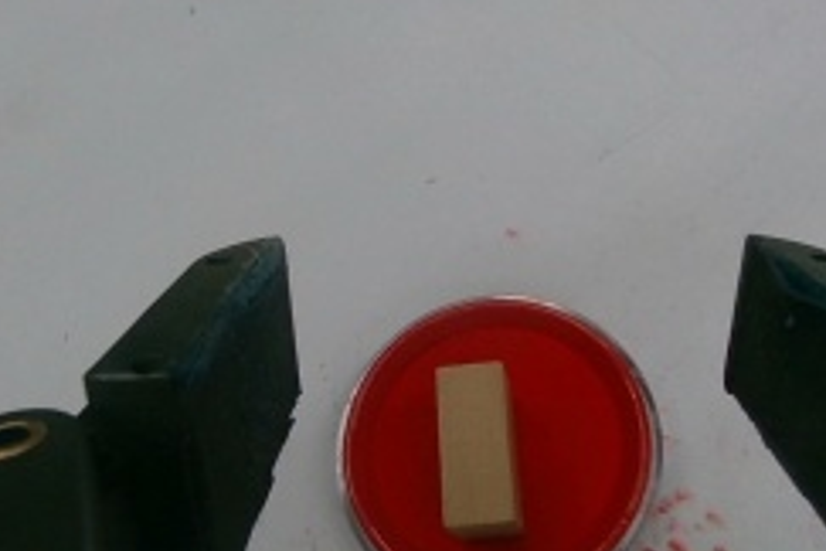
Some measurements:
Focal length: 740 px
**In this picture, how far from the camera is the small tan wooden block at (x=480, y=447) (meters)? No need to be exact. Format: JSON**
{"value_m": 0.17}

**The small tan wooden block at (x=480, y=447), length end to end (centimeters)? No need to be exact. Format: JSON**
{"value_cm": 4}

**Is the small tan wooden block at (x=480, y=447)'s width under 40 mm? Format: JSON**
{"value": true}

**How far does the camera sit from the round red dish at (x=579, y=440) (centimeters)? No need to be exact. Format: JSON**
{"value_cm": 18}

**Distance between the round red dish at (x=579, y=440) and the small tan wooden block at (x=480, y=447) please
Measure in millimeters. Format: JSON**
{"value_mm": 26}

